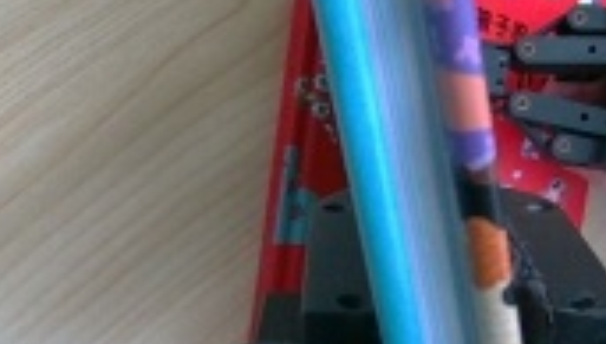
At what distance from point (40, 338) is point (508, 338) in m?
0.217

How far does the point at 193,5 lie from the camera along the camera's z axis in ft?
0.903

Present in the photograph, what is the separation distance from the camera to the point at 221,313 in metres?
0.289

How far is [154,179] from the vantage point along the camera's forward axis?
0.272m

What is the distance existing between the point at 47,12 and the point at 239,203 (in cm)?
9.2

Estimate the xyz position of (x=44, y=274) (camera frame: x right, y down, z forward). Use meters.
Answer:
(-0.084, 0.034, 0.254)

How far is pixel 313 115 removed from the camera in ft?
0.957

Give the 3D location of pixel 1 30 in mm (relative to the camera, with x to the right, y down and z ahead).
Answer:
(-91, -42, 244)

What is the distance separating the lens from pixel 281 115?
29.4 cm

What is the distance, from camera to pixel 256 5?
28.8 cm

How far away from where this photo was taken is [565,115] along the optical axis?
11.08 inches

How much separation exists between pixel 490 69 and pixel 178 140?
0.389 feet

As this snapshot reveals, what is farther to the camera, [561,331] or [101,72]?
[101,72]

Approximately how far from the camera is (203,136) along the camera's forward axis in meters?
0.280

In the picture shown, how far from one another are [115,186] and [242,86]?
0.059 m

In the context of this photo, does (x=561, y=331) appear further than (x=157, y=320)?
No

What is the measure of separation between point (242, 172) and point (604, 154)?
0.440ft

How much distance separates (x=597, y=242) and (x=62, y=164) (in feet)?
0.903

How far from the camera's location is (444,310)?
70 millimetres

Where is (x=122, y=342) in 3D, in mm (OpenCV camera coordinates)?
(-63, 60, 269)
